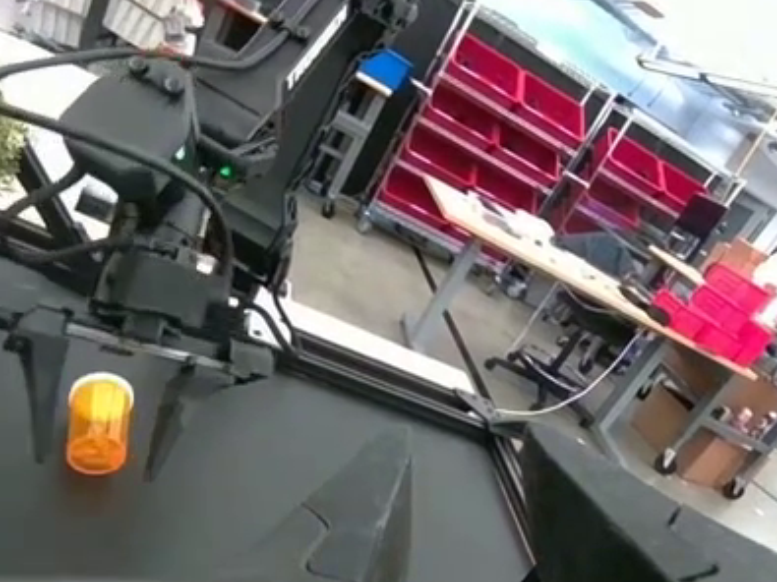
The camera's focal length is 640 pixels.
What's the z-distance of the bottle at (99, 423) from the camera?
I'd estimate 44.1 cm.
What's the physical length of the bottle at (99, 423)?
Looks like 7.5 cm.
